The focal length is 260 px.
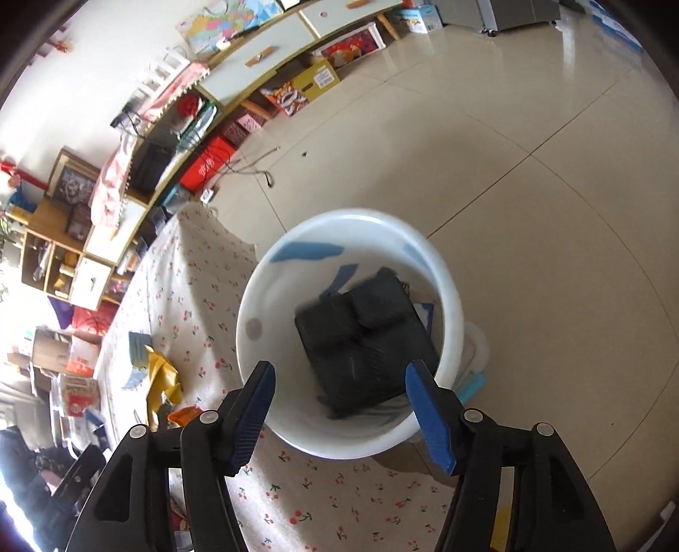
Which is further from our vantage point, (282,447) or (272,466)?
(282,447)

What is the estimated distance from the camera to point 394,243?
0.201m

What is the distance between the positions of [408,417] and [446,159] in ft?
1.880

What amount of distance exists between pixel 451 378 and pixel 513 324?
0.331 meters

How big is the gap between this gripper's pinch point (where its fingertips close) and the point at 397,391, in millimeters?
110

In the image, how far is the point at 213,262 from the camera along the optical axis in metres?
0.339

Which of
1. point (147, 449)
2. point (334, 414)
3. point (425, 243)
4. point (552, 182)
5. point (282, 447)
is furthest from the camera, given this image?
point (552, 182)

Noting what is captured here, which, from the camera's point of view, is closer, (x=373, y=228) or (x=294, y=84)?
(x=373, y=228)

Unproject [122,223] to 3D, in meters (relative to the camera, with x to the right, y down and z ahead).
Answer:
(-0.996, -0.343, 0.838)

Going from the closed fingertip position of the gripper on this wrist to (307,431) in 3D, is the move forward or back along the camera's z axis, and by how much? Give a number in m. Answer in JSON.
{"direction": "forward", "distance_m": 0.054}

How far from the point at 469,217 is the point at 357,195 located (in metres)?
0.268

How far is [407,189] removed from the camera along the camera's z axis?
0.533 meters

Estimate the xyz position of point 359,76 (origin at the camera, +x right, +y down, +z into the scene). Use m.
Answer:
(0.072, -0.881, 0.756)

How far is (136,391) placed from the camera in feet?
0.954

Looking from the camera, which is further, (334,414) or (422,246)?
(334,414)

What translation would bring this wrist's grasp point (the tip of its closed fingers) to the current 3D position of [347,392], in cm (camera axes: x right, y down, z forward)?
(0.4, 5.0, 10.1)

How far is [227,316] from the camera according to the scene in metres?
0.278

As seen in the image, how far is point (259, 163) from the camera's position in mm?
838

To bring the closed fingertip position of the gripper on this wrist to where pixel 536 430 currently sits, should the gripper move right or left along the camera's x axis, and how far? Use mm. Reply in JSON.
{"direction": "right", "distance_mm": 64}

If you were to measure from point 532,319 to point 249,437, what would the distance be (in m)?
0.457

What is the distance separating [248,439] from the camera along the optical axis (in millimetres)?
76

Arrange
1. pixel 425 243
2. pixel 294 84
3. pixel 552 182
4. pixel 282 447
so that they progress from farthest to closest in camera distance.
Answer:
pixel 294 84, pixel 552 182, pixel 282 447, pixel 425 243

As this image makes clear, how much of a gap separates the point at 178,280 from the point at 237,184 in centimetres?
72.1

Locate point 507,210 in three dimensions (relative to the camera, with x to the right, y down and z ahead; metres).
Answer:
(0.328, -0.175, 0.421)

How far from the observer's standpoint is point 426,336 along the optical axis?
0.739 ft

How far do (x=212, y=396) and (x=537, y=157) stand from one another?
2.385 feet

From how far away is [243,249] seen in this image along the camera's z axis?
475 millimetres
